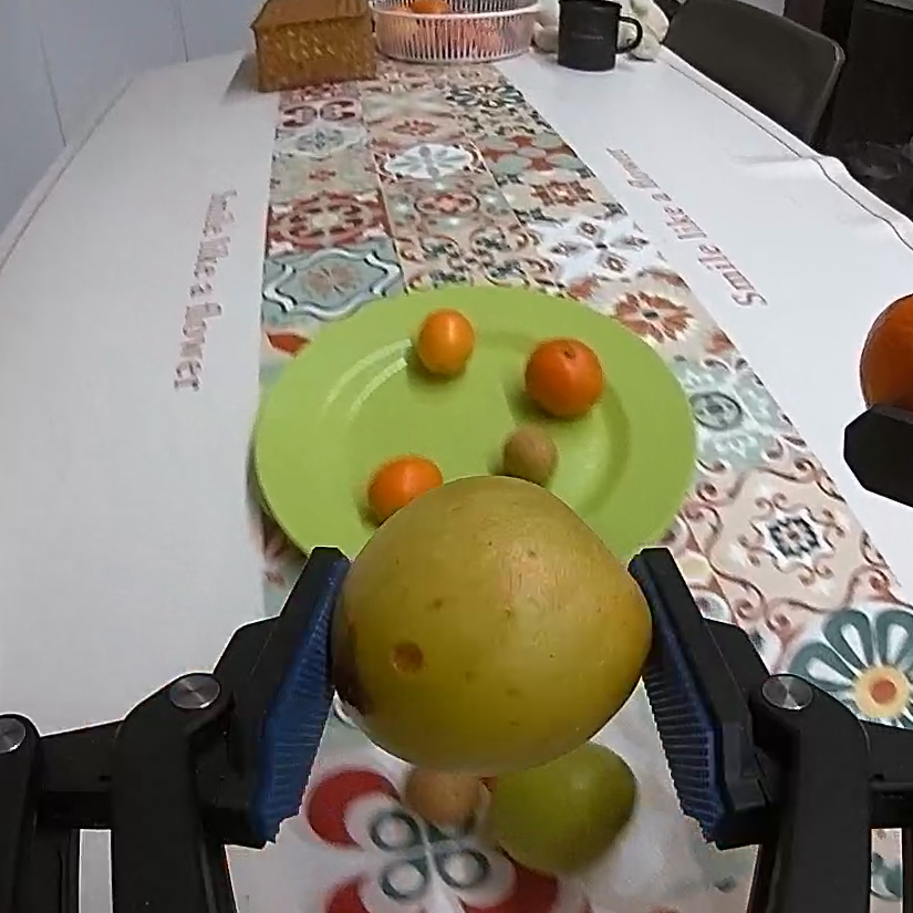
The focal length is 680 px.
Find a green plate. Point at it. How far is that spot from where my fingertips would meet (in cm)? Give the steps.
Where the fingertips would meet: at (488, 567), depth ≈ 13.1 cm
Green plate: at (608, 464), depth ≈ 33.0 cm
Ahead = object depth − fingertip depth = 33.0 − 13.1 = 19.9 cm
Right of the fingertips ≈ 5.9 cm
Down from the fingertips ≈ 0.2 cm
Distance = √(ahead² + right² + down²) = √(19.9² + 5.9² + 0.2²) = 20.8 cm
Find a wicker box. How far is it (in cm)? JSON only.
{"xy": [313, 38], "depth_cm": 76.4}
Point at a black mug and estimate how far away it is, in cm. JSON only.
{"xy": [592, 32], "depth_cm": 82.0}
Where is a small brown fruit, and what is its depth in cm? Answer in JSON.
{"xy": [529, 457], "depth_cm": 31.1}
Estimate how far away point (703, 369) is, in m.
0.394
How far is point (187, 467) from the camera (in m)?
0.334
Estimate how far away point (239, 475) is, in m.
0.332
